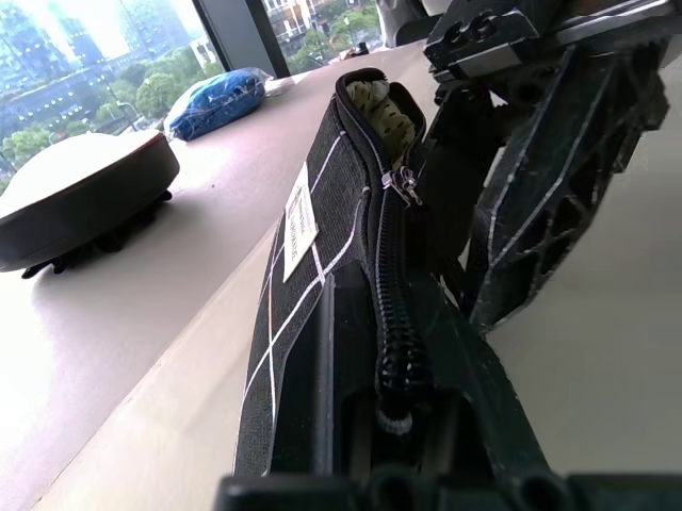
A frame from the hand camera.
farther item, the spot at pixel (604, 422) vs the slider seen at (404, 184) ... spot at pixel (604, 422)
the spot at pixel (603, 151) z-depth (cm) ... 9
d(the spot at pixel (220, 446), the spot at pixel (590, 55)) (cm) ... 18
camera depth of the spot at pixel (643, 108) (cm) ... 10
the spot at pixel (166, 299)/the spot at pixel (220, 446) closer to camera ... spot at pixel (220, 446)
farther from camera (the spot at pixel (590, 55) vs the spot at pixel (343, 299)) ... spot at pixel (590, 55)
